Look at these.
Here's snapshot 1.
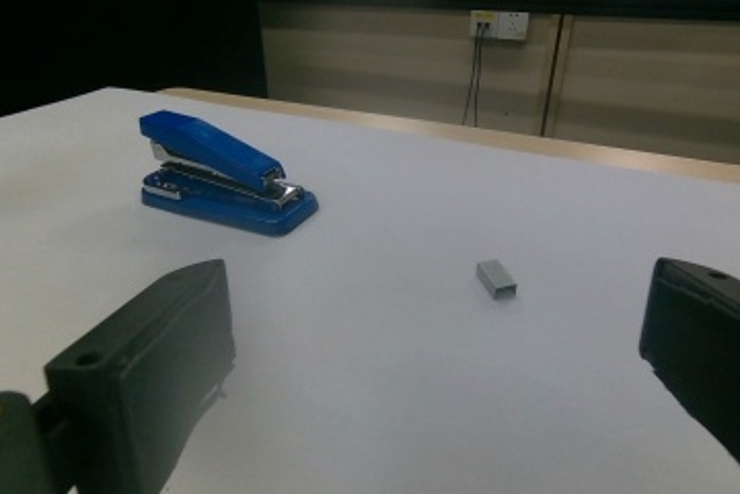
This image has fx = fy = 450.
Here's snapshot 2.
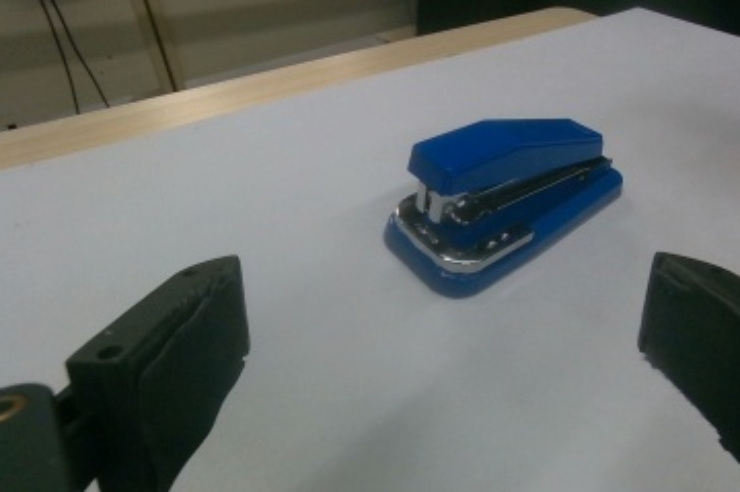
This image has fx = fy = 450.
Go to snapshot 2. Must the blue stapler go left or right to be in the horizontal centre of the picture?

left

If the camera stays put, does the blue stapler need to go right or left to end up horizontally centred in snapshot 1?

right

